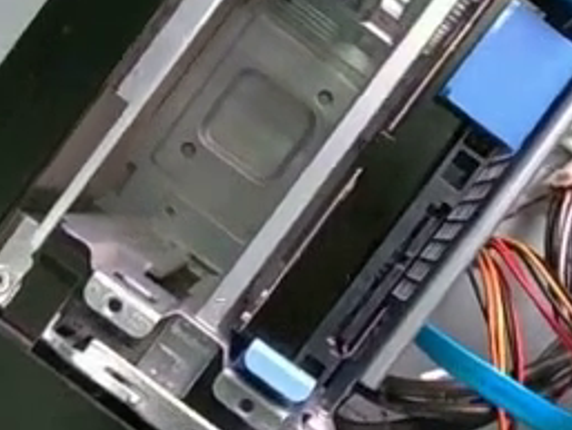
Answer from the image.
Is pixel (156, 114) more in the foreground than the disk seen at (412, 264)?
No.
What's the range from the camera to pixel (61, 10), in inches?
7.0
Determine whether pixel (339, 79) is located at a distance greater than 30 inches from the camera.
No.
From the camera, how far is pixel (268, 319), in inches?
7.8
Distance between pixel (339, 79) and the disk seen at (412, 264) please
Report lengths in inches.
6.4
From this vantage point, how far off is pixel (504, 132), in inches?
7.7
